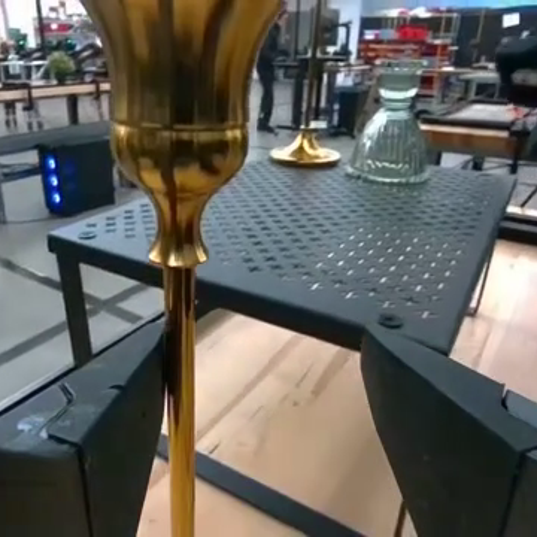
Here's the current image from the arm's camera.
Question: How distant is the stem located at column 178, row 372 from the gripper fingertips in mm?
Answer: Around 22 mm, I'd say.

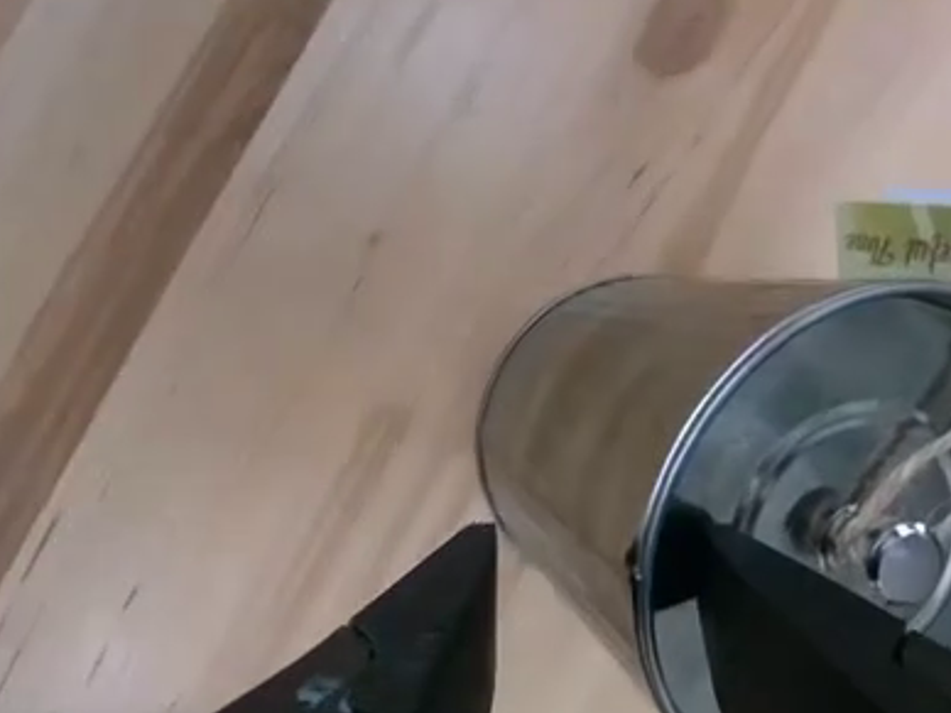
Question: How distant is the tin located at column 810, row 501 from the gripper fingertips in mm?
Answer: Around 32 mm, I'd say.

